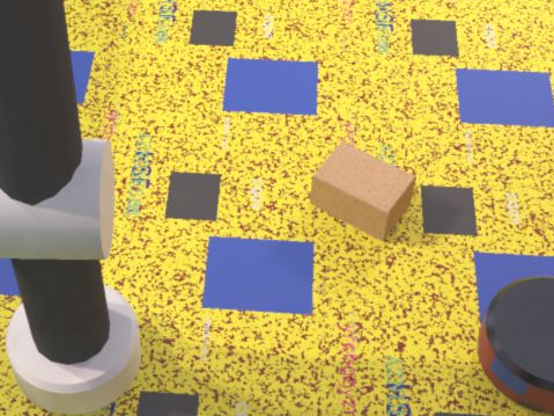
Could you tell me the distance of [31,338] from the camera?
2.039 ft

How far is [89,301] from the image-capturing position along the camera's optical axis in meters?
0.574

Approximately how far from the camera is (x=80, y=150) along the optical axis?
49.8 cm

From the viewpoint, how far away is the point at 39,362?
61.2cm

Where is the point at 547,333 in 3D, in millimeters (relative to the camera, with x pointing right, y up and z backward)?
(166, -77, -641)

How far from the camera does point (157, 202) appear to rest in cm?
73.9

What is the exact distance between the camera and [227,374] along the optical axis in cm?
65.2

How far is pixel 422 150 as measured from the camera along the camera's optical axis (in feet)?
2.563

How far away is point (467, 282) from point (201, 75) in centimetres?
27.4

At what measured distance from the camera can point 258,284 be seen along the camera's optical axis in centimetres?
69.7

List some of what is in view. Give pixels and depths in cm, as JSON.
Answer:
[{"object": "can", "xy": [551, 344], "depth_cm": 63.6}, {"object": "box", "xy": [362, 190], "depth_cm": 71.1}]

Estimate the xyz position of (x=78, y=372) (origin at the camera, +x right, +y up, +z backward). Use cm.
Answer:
(-12.0, -10.0, -60.8)
